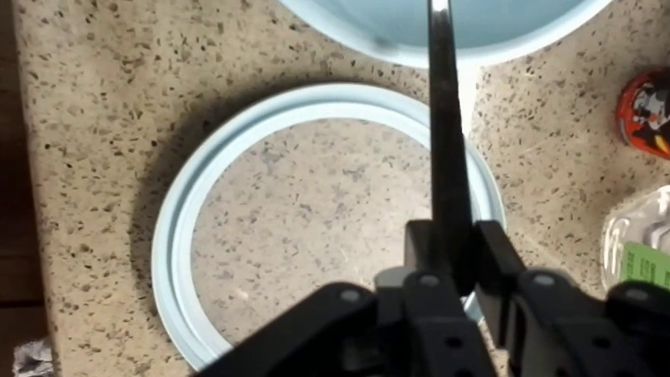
Estimate depth: the point at (421, 196).
=> 307mm
How far does the camera sit from the point at (48, 277)?
=> 288mm
Tell me how far into the scene the point at (579, 144) sits, measured from the camera.
=> 317mm
Compare the depth of the point at (543, 309) and the point at (1, 335); which is closer to the camera?
=> the point at (543, 309)
